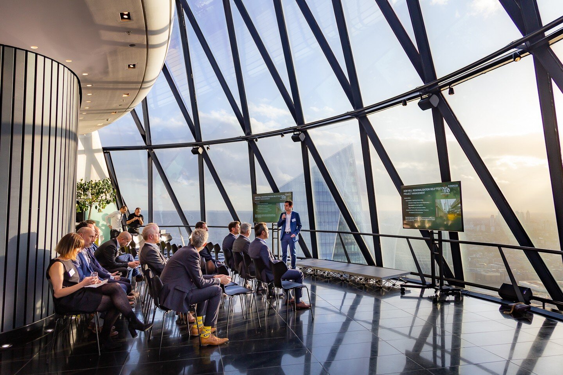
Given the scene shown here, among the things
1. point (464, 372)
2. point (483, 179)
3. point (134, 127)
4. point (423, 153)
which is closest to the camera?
point (464, 372)

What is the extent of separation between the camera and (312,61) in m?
8.32

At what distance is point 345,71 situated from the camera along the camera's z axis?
7602 millimetres

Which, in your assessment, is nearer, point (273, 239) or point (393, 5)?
point (393, 5)

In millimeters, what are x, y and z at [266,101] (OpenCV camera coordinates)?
(-402, -2315, 9773)

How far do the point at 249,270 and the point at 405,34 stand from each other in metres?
4.70

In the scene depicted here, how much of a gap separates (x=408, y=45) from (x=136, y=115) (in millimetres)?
9288

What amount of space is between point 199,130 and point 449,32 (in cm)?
758

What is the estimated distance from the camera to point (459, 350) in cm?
351

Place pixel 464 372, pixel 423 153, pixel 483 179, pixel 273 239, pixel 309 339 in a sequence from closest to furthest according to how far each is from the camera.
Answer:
pixel 464 372 → pixel 309 339 → pixel 483 179 → pixel 423 153 → pixel 273 239

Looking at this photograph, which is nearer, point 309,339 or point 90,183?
point 309,339

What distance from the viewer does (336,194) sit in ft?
27.7

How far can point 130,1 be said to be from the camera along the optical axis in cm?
365

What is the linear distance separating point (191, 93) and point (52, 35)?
6.86 m

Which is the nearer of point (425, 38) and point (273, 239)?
point (425, 38)

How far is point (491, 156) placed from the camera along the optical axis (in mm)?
5359

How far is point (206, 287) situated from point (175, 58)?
29.0 feet

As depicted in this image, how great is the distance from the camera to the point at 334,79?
8031mm

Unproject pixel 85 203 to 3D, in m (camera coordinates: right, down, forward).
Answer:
(-5.58, 0.46, 10.27)

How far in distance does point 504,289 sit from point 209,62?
8.86 m

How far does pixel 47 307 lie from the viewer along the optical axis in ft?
14.7

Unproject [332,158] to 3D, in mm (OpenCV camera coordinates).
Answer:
(1206, -691, 8516)

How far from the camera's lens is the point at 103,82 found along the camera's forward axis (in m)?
6.07
